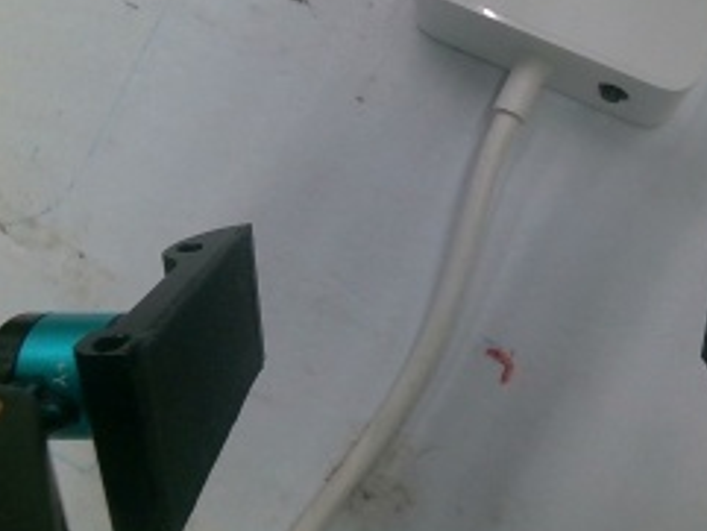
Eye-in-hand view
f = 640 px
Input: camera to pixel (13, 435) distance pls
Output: 67 millimetres from the camera.
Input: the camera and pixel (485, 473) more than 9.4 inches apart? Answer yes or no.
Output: no
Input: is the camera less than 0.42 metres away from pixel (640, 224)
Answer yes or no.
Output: yes
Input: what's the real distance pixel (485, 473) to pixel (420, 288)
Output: About 57 millimetres, straight-line.
